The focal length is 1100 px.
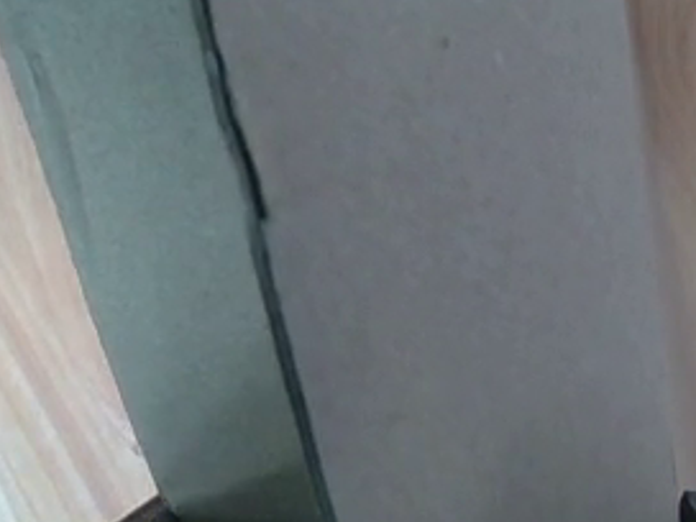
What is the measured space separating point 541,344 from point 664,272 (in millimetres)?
206

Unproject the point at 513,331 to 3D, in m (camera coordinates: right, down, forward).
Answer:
(0.018, 0.008, 0.118)

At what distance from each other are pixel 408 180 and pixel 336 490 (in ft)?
0.104

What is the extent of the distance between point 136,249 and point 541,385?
0.046m

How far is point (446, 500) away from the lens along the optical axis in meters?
0.115

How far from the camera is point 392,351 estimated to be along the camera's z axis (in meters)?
0.111

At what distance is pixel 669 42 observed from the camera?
0.985ft

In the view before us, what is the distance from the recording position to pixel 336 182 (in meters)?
0.107

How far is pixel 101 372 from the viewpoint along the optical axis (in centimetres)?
33.6

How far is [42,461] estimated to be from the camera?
34.4 centimetres

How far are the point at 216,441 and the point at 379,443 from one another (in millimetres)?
19

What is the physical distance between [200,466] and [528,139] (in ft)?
0.165

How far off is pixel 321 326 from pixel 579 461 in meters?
0.037

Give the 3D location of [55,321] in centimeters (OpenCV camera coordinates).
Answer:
(-8.6, 1.9, 33.4)

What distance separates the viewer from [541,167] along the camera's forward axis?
0.391 feet

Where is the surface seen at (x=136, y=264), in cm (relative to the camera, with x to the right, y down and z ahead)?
(-2.1, 0.1, 11.5)

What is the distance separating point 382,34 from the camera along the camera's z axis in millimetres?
108

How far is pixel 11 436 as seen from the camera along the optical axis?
0.343 meters
